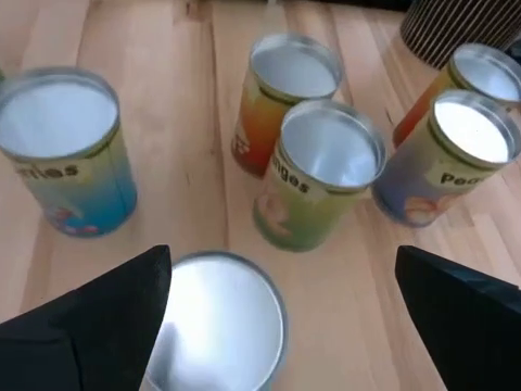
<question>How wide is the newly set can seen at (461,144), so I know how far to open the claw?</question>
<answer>I'd estimate 6.1 centimetres.</answer>
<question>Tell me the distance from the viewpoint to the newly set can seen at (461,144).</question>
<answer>23.5 centimetres or so.</answer>
